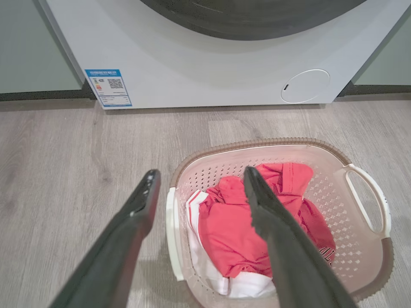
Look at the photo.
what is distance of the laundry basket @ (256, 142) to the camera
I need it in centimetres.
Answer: 34.2 cm from the camera.
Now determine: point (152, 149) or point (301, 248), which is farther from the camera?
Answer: Point (152, 149) is further away.
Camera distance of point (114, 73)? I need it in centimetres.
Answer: It's roughly 42.2 cm from the lens.
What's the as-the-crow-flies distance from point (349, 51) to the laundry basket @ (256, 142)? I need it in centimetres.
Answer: ~29.9 cm
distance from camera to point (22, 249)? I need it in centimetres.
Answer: Somewhere near 39.1 cm.
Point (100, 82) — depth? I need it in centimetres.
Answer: I'd say 43.8 cm.
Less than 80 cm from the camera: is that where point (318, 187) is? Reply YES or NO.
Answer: YES.
